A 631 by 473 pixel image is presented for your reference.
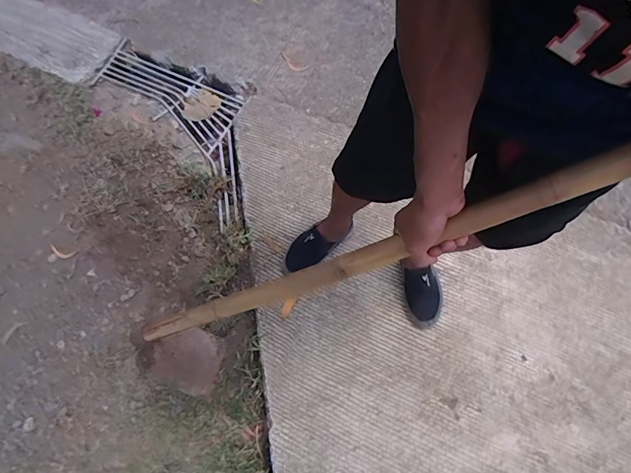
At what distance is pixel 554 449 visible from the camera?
99.5 cm

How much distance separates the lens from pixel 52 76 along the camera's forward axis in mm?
1436

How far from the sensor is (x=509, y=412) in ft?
3.395

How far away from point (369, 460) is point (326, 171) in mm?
849

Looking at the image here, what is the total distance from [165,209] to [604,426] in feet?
4.591

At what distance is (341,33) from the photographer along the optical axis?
151.9 cm

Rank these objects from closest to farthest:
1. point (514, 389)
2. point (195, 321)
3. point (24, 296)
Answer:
point (195, 321)
point (514, 389)
point (24, 296)

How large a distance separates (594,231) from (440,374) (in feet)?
2.170

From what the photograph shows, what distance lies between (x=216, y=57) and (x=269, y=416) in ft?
4.128

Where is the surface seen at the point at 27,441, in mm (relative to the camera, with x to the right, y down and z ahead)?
(-756, 539, 1055)

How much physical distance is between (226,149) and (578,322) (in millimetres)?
1241

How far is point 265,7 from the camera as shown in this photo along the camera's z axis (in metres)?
1.575

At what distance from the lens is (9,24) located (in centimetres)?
146.9

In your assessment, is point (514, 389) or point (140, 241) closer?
point (514, 389)

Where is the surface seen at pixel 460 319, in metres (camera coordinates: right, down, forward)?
(0.407, 0.233, 1.127)

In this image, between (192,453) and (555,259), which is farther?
(555,259)

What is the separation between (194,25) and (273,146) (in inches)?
24.61

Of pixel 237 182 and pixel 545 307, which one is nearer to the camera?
pixel 545 307

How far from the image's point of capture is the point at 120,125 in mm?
1414

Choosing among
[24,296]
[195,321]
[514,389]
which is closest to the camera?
[195,321]

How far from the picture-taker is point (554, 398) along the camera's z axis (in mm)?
1041

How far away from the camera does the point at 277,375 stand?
3.566ft

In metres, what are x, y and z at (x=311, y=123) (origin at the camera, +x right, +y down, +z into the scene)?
(-0.014, -0.398, 1.405)
